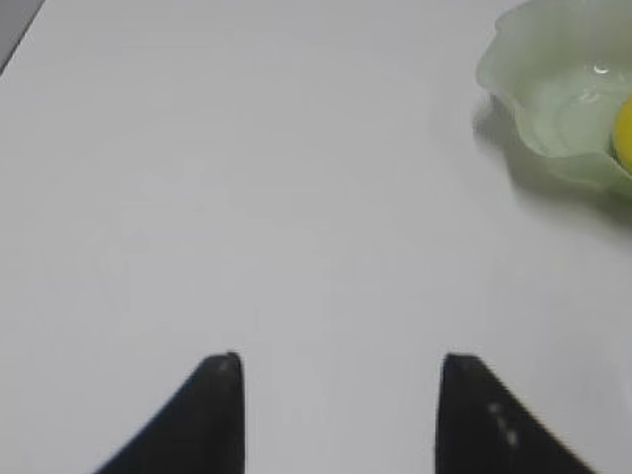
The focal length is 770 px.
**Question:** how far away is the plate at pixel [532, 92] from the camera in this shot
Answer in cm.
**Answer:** 56.0 cm

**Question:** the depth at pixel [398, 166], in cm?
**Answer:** 51.9 cm

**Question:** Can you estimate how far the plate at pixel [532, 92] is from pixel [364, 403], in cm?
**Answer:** 28.5 cm

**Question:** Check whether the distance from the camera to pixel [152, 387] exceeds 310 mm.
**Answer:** yes

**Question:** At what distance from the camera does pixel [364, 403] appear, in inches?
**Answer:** 15.6 in

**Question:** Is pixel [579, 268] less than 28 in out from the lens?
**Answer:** yes

